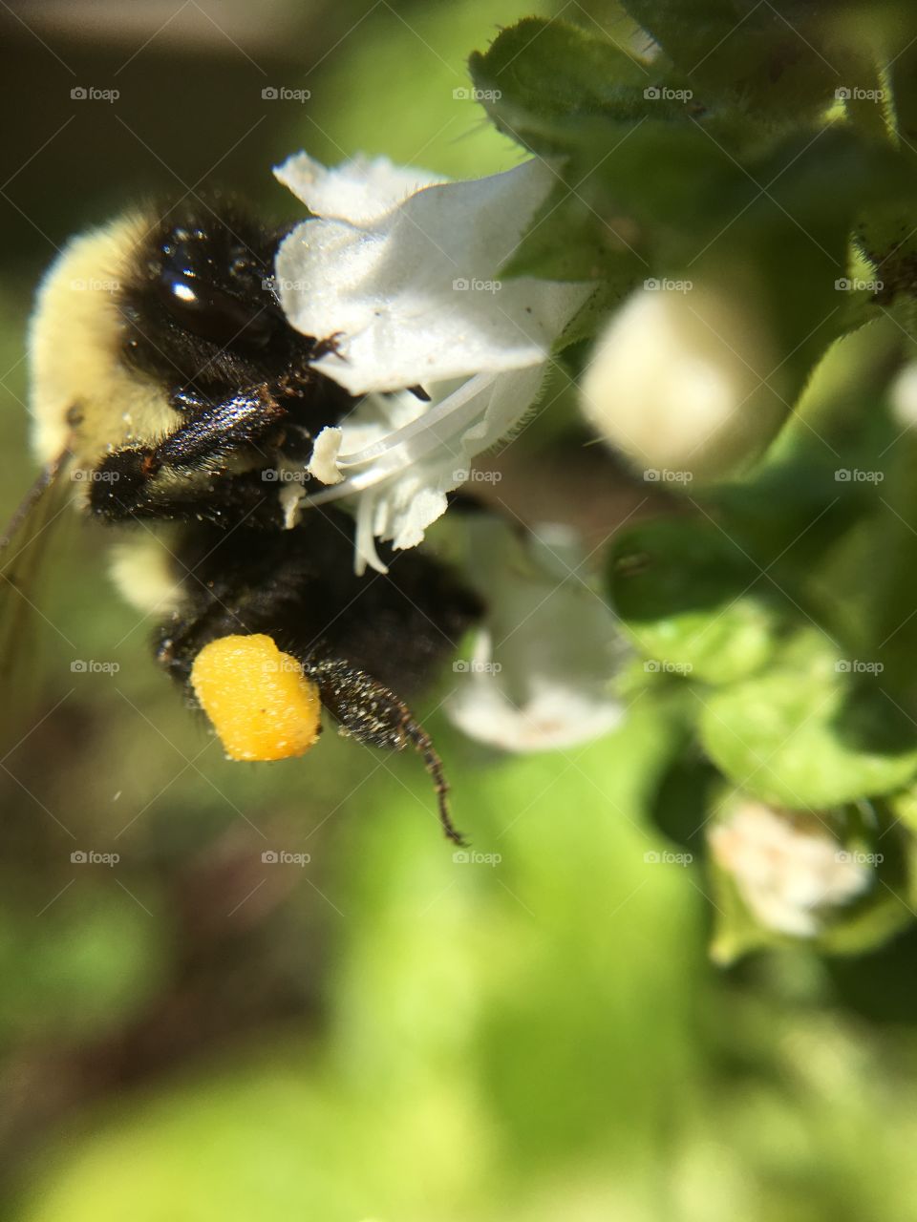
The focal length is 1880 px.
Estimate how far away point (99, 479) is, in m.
0.039
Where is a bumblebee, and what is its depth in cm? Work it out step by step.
Position in the image: (218, 492)
Edge pixels: (95, 232), (453, 838)
Span in the image = √((453 - 95)² + (838 - 232)²) = 704 px
Physical span ≈ 1.5 cm
Depth = focal length × physical span / span in the image = 1880 × 1.5 / 704 = 4.0 cm
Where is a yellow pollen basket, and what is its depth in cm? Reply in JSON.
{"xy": [257, 698], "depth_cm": 3.9}
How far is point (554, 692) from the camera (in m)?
0.044
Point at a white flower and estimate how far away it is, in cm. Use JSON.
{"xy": [418, 328], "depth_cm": 3.5}
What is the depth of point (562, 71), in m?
0.032
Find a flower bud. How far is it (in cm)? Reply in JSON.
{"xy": [684, 384], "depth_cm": 3.9}
